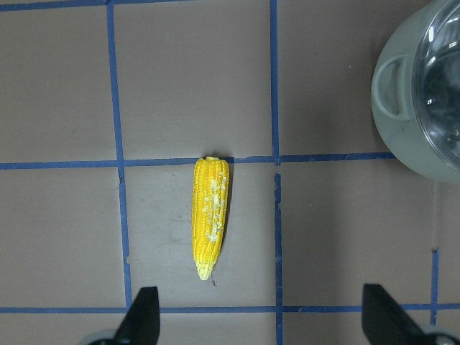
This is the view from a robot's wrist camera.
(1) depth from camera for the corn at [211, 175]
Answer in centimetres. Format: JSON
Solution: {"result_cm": 46}
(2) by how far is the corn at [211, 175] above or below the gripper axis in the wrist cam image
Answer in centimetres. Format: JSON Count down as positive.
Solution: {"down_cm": -2}
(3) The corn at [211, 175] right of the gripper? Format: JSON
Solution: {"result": false}
